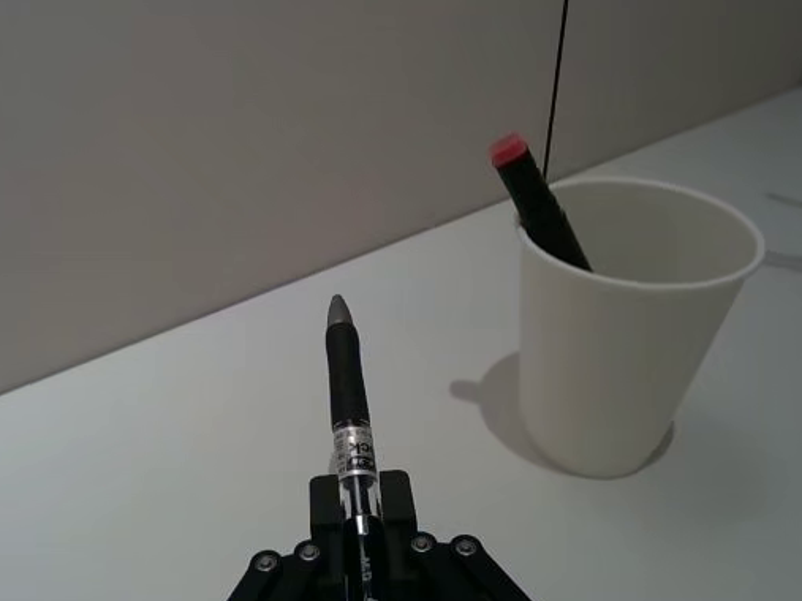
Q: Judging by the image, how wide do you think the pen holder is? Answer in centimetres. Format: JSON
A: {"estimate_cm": 7.9}
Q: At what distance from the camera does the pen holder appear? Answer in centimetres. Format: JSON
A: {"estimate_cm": 21.9}
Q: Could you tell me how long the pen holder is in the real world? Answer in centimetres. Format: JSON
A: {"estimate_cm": 12.5}
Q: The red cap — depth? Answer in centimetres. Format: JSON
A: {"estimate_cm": 22.3}
